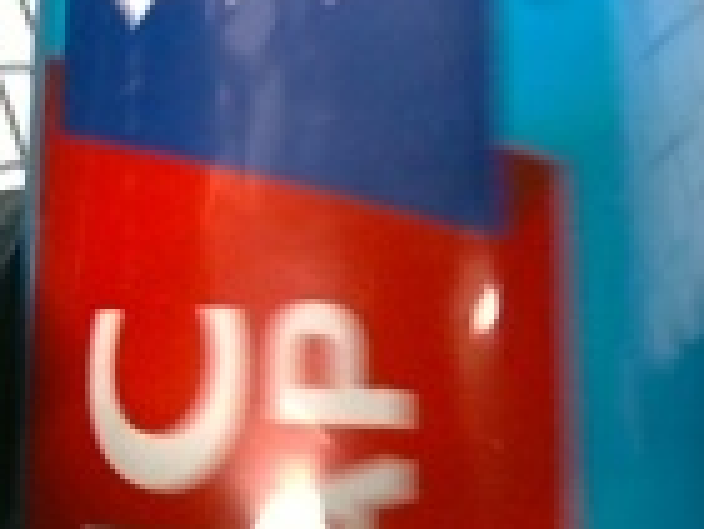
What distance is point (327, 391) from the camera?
64mm

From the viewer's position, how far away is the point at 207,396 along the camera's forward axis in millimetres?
65

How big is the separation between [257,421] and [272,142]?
0.02 metres

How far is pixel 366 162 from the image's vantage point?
2.54 inches

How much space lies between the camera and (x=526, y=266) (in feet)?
0.21

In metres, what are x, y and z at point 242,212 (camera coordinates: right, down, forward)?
(-0.007, -0.003, 0.065)

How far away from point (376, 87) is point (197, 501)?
0.03 meters

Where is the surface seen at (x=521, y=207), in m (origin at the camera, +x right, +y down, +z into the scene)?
(0.010, -0.003, 0.065)

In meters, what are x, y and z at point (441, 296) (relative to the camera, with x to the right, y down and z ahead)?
(0.005, 0.002, 0.064)

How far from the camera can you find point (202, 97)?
0.07 m

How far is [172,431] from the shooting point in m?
0.07

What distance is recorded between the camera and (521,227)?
0.212 ft

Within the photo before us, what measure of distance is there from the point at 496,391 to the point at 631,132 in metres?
0.02

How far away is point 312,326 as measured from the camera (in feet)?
0.21

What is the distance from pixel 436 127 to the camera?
0.212 feet
